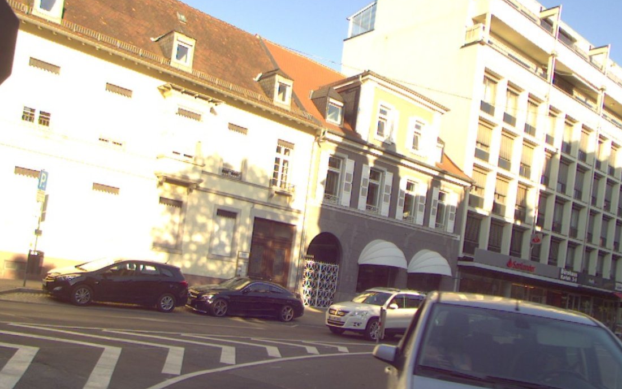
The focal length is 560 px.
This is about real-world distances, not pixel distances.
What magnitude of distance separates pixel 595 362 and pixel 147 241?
18896 mm

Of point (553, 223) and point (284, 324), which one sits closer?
point (284, 324)

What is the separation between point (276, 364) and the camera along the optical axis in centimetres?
980

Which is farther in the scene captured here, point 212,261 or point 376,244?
point 376,244

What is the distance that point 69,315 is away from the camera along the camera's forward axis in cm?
1248

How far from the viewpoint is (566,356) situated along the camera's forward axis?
4.30 m

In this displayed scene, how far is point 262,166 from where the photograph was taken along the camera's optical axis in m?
25.1

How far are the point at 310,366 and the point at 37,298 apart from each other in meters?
9.53

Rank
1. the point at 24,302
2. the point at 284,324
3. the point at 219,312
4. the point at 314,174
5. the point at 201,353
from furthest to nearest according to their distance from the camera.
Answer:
the point at 314,174 → the point at 284,324 → the point at 219,312 → the point at 24,302 → the point at 201,353

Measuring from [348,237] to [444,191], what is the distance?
8.41m

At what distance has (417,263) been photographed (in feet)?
103

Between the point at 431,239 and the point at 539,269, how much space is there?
10.5m

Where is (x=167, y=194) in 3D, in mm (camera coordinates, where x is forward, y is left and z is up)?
(22010, 5710, -5)

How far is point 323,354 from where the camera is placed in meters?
12.1

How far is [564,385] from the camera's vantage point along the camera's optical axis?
3.58m

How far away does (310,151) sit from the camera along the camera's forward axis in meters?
27.0

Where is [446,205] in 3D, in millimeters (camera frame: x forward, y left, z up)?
(34204, -8052, -702)

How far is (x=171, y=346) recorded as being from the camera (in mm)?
9848

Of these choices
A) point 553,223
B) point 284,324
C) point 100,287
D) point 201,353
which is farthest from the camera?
point 553,223

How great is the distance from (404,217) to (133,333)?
22435 mm

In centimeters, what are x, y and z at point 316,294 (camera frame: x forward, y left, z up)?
(2731, -27, -475)

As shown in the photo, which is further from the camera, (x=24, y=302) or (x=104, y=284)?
(x=104, y=284)

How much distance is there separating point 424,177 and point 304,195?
8938 mm
